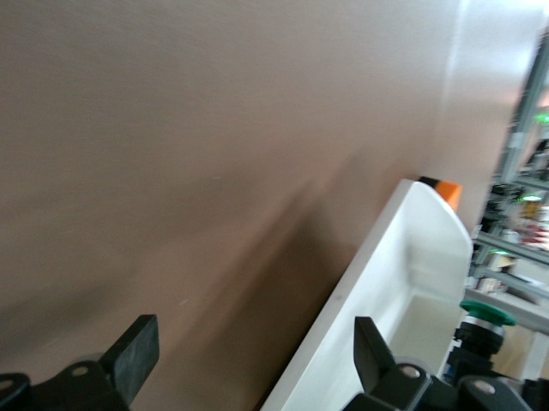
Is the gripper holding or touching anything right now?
Nothing visible between the fingers

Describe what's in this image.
A tilted wrist-camera view shows black gripper fingers over a plain brownish surface, with a white open bin-like object, a green-topped black part and blurry metal racking on the right.

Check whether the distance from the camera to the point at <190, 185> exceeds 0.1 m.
Yep

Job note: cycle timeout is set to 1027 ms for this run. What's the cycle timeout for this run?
1027 ms

